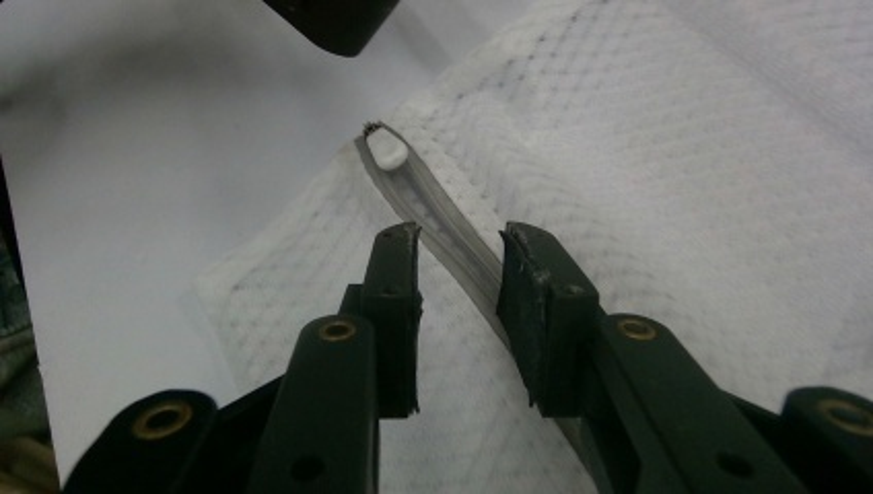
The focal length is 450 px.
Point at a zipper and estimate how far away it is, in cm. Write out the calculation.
Location: (404, 180)
Edges: (429, 246), (465, 218)
Apparent size = sqrt((465 - 429)**2 + (246 - 218)**2) = 46 px
True size ~ 1.5 cm
Depth = focal length * true size / apparent size = 450 * 1.5 / 46 = 14.7 cm
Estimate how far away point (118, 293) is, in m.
0.17
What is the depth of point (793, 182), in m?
0.13
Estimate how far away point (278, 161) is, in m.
0.17
